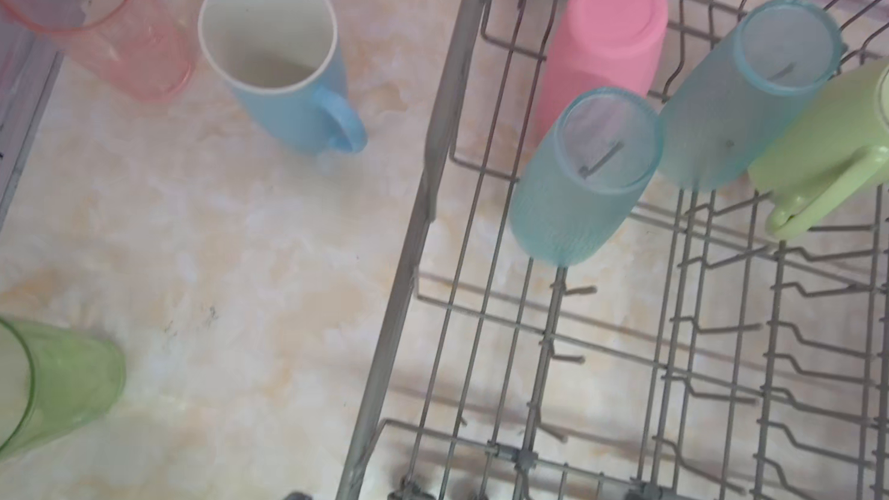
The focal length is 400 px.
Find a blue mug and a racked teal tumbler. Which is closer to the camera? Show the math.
Blue mug: pixel (269, 29), depth ~ 29.6 cm
Racked teal tumbler: pixel (593, 162), depth ~ 21.3 cm
Depths: 21.3 < 29.6
Closer to the camera: racked teal tumbler
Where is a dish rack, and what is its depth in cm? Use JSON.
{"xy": [798, 385], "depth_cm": 36.7}
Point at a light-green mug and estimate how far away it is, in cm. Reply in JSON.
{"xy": [882, 117], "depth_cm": 24.6}
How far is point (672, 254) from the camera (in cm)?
36.5
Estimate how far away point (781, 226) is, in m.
0.309
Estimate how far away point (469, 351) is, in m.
0.338
